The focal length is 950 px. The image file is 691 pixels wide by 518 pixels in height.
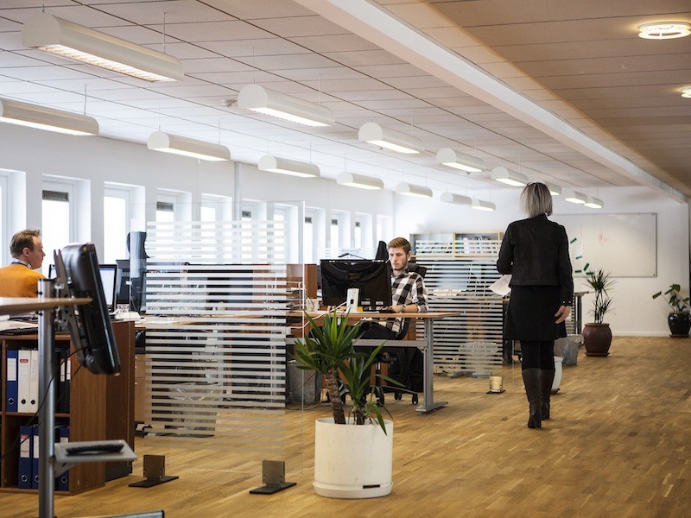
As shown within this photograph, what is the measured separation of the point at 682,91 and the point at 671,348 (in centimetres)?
721

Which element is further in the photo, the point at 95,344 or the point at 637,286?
the point at 637,286

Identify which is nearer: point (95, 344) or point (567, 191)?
point (95, 344)

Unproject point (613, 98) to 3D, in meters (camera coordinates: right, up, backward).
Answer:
(2.31, 1.38, -8.20)

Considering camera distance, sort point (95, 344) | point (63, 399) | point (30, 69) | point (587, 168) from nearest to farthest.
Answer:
point (95, 344) → point (63, 399) → point (30, 69) → point (587, 168)

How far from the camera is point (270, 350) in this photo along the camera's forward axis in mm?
4977

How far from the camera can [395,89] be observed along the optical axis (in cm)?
789

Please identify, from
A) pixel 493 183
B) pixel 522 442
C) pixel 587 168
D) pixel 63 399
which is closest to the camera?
pixel 63 399

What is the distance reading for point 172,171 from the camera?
12236 mm

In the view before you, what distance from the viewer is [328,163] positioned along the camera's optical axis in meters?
13.5

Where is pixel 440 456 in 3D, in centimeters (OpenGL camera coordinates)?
(56, -116, -562)

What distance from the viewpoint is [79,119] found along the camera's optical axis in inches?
291

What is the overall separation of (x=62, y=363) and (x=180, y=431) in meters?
0.78

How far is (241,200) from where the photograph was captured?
13.3 m

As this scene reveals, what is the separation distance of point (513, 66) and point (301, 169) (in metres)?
4.20

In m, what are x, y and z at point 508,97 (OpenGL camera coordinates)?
(1.32, 1.31, -7.70)

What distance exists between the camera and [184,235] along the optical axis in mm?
5201

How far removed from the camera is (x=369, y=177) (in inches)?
502

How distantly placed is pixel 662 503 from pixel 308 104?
391 centimetres

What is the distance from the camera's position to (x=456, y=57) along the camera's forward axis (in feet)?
21.7

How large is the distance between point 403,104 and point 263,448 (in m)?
4.42

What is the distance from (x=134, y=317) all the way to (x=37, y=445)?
6.58 feet

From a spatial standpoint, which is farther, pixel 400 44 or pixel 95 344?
pixel 400 44
